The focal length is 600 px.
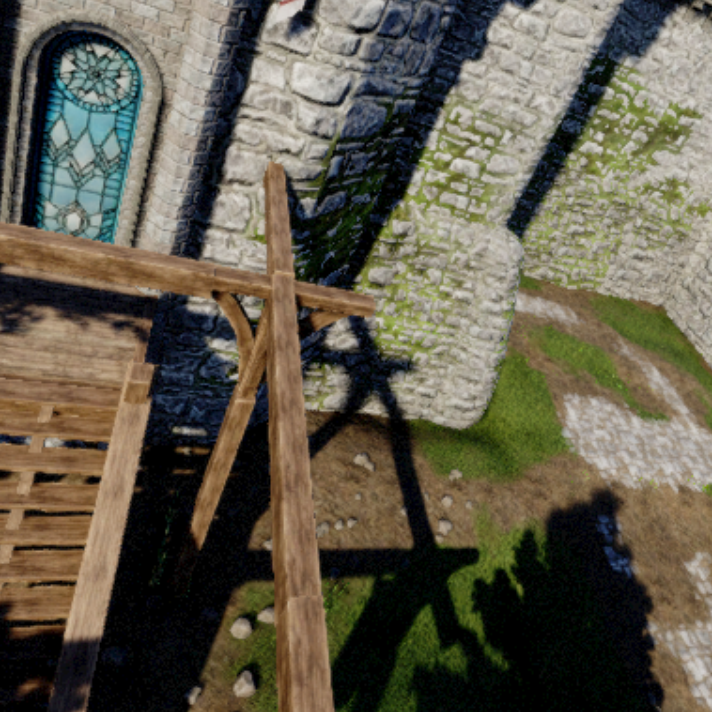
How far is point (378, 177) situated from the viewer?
479 inches

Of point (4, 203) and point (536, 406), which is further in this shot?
point (536, 406)

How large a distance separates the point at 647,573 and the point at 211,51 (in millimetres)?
16134

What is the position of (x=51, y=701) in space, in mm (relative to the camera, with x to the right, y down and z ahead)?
(-3140, 3569, 7601)

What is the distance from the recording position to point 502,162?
1419 centimetres

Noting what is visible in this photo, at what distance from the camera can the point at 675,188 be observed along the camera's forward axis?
988 inches

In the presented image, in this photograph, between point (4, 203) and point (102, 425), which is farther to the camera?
point (4, 203)

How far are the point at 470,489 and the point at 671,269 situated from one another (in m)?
18.8

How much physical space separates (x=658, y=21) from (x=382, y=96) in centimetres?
1659

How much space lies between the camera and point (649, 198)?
25.2 meters

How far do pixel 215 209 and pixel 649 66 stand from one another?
64.2 feet

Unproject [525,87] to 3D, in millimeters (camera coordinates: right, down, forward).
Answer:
(3949, -6286, 12916)

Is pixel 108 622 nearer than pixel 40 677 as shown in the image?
No

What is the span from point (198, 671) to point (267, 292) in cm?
669

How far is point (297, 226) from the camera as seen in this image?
1105 centimetres

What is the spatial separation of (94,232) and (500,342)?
34.6 ft

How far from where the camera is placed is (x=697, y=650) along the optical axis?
1501 centimetres

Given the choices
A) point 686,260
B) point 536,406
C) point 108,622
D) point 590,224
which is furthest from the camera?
point 686,260

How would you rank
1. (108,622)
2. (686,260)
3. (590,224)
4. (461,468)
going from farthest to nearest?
(686,260), (590,224), (461,468), (108,622)

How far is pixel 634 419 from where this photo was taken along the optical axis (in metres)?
20.6

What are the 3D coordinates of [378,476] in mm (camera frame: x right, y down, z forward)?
(644, 2784, 15170)

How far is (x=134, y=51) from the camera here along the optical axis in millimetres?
8557

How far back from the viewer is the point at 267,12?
8391 mm
